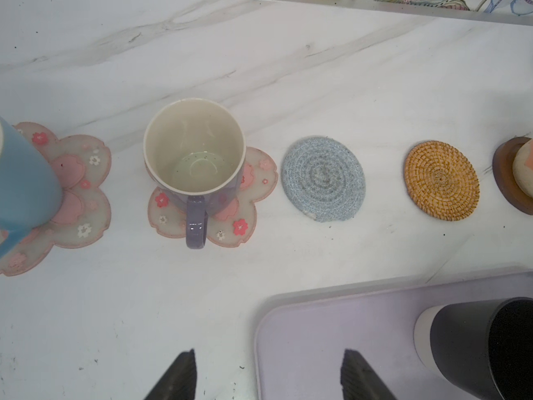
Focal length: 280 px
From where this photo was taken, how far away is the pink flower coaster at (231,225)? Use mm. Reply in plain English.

It's 313 mm away.

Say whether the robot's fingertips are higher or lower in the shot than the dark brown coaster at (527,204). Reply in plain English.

In the shot, the robot's fingertips appear lower than the dark brown coaster at (527,204).

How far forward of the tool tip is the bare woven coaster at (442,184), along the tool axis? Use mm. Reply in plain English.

It's 282 mm.

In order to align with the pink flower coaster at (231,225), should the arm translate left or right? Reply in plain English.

That's left.

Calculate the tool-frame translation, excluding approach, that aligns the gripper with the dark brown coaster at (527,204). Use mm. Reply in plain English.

The in-plane displacement from the gripper axis to the dark brown coaster at (527,204) amounts to 346 mm to the right and 73 mm down.

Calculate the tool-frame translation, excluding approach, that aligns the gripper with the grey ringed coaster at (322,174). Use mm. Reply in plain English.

It's 64 mm to the right and 29 mm down in the gripper's frame.

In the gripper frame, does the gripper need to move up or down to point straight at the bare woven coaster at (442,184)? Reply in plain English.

To aim directly at the bare woven coaster at (442,184), the end effector must shift, in its own frame, down.

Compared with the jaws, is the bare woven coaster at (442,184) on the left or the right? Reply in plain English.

I'm going with right.

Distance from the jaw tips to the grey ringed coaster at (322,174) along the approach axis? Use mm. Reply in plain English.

264 mm.

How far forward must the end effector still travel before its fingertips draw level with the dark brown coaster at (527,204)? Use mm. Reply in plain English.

Something like 273 mm.

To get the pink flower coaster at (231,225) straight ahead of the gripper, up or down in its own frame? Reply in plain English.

Move down.

